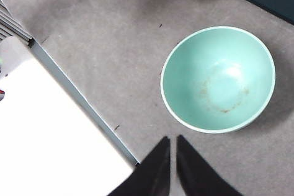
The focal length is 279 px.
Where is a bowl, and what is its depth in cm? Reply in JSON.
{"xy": [218, 79], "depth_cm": 34.5}
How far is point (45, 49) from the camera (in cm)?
47.0
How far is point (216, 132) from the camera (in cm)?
25.8
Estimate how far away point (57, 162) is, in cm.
37.8
